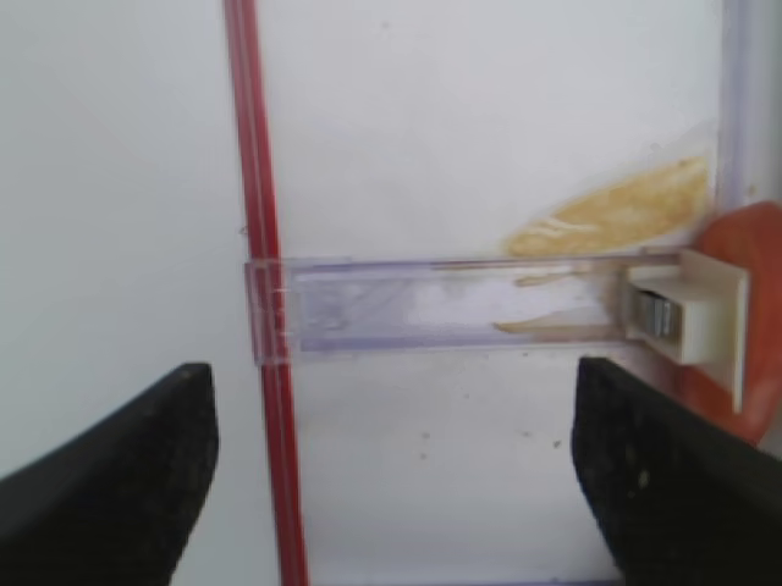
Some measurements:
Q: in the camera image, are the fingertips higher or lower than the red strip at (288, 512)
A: higher
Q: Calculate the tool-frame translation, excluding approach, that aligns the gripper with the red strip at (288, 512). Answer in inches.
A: 1.6 inches to the left, 4.2 inches down
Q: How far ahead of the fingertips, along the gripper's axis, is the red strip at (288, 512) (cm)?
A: 8.3 centimetres
